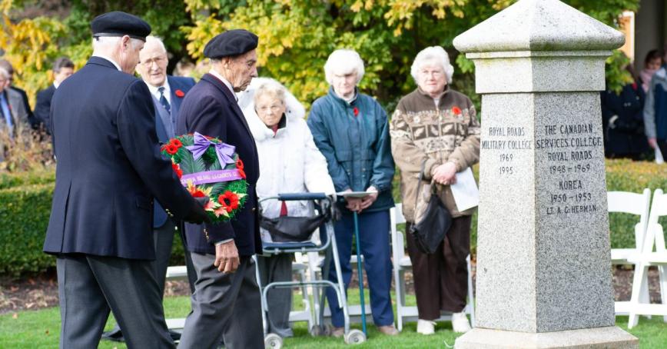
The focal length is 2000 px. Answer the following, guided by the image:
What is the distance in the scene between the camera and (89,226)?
9552 millimetres

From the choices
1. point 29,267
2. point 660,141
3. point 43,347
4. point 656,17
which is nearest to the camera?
point 43,347

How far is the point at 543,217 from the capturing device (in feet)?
34.5

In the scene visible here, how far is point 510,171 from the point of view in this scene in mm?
10644

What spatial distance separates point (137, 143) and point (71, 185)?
0.46 m

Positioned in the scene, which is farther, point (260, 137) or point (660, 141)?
point (660, 141)

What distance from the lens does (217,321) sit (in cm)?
1078

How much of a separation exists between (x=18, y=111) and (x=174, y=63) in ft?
21.0

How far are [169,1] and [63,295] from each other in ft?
56.8

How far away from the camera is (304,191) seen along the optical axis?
15144 millimetres

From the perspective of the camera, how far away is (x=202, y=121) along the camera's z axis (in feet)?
35.4

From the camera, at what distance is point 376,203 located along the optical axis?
50.3 feet

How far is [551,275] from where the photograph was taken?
10.6m

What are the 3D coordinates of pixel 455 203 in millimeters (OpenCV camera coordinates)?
(924, 219, 15198)

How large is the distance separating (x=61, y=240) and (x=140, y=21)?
3.76 ft

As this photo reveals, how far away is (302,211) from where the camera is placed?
48.9 ft

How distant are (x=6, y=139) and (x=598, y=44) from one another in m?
12.0

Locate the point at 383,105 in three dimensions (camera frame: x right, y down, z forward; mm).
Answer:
(615, -854, 24880)

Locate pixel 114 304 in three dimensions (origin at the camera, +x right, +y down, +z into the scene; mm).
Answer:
(-1057, 627, 9654)

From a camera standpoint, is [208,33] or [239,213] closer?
[239,213]

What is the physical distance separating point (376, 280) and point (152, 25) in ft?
37.2

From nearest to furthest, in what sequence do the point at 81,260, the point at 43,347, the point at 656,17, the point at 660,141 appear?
the point at 81,260, the point at 43,347, the point at 660,141, the point at 656,17

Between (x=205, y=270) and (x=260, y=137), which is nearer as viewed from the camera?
(x=205, y=270)
